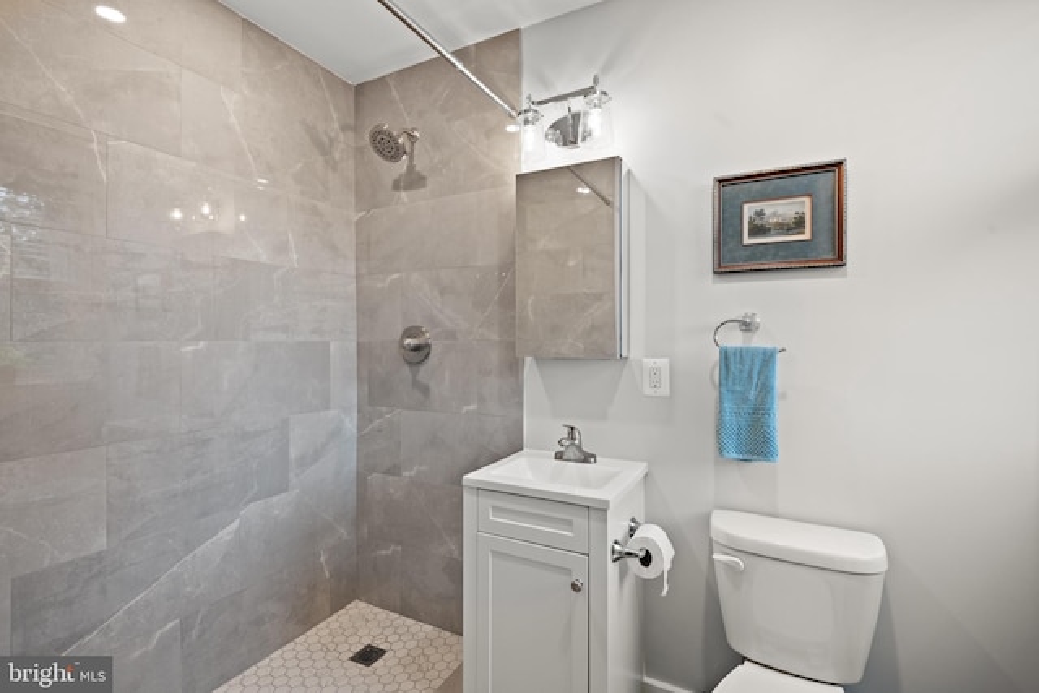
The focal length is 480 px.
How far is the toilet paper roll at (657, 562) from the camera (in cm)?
142.0
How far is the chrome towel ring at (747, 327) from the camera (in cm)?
158.4
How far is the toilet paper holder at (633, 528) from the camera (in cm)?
143.1
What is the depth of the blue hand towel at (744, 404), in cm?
153.9
